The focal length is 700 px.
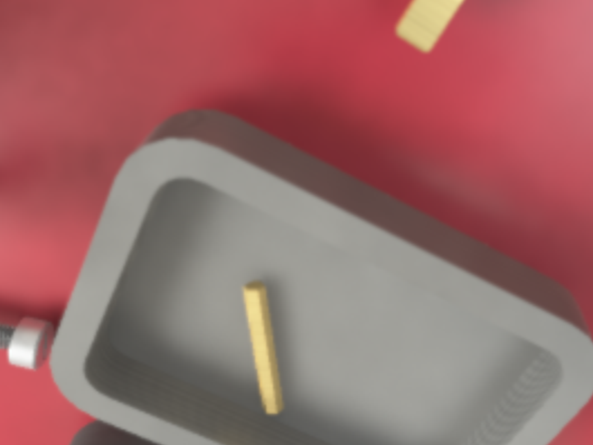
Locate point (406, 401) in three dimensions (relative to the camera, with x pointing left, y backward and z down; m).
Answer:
(-0.026, -0.164, 0.043)

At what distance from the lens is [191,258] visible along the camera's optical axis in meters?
0.15

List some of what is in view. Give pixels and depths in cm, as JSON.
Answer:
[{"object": "bolt", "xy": [1, 334], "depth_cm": 16.4}, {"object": "tray", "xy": [347, 334], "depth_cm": 15.8}]

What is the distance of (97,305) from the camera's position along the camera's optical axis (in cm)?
14.4

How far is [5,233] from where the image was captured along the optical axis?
0.16m

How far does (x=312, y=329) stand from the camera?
15.8 cm

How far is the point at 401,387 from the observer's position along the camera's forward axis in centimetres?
16.3

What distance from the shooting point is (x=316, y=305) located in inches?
6.12

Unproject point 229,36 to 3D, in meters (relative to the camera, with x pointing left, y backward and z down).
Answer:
(0.012, -0.135, -0.034)

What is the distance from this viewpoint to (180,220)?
0.15 metres

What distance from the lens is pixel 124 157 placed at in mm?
149
